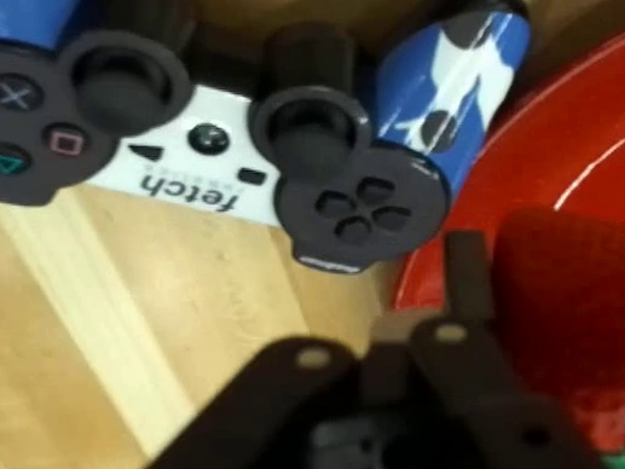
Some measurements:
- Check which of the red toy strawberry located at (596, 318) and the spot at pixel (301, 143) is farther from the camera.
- the spot at pixel (301, 143)
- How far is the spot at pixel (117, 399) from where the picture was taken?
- about 35.2 centimeters
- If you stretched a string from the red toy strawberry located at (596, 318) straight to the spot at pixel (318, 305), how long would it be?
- about 18.6 centimeters
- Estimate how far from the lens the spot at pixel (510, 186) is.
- about 26.3 centimeters
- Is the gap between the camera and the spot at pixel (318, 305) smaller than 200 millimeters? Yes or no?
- no
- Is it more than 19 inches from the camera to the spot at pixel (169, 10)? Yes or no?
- no
